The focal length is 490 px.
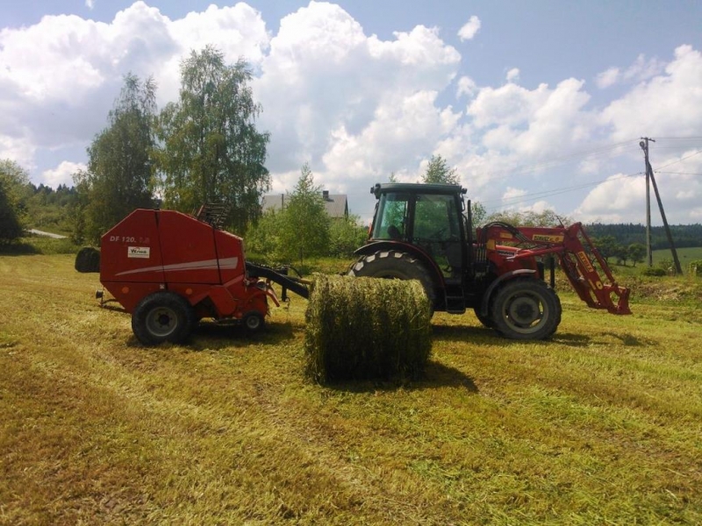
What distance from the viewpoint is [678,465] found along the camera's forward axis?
3463mm

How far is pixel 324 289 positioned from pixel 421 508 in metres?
2.78

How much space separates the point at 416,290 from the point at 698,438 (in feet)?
9.27

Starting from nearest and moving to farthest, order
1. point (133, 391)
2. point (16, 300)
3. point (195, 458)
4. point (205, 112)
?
point (195, 458), point (133, 391), point (16, 300), point (205, 112)

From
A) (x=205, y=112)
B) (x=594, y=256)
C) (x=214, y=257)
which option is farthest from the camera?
(x=205, y=112)

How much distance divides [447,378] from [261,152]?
921 inches

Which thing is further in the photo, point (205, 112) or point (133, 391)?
point (205, 112)

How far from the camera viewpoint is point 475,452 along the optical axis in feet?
11.6

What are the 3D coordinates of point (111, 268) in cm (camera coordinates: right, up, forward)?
(-339, -8, 696)

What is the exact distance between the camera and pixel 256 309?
295 inches

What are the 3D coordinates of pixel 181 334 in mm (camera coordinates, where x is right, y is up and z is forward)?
(-2375, -1000, 6871)

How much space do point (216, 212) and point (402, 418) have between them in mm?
4897

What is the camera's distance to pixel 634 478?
10.6 ft

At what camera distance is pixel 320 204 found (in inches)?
1033

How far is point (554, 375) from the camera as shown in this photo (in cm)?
546

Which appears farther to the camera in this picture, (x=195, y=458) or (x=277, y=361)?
(x=277, y=361)

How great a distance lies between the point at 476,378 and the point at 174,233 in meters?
4.54

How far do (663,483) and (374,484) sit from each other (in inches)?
73.7

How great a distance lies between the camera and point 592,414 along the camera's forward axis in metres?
4.34

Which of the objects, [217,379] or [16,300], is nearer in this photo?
[217,379]

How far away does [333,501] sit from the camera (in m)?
2.93

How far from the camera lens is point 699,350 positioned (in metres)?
7.21

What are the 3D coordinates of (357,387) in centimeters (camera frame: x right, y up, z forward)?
(7, -128, 506)
